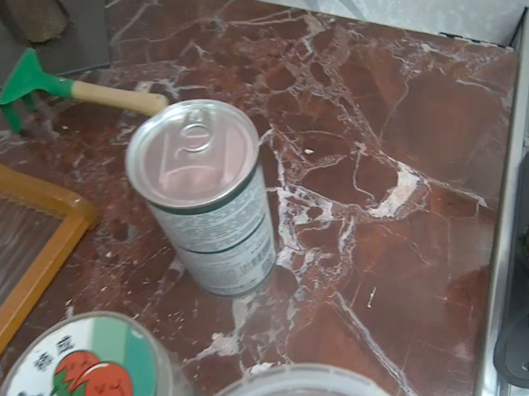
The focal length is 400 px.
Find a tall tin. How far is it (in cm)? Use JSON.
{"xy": [193, 169], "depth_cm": 22.5}
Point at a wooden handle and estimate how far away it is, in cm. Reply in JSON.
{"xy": [139, 101], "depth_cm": 38.9}
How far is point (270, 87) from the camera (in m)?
0.423
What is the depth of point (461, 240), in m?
0.333
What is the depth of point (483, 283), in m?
0.316
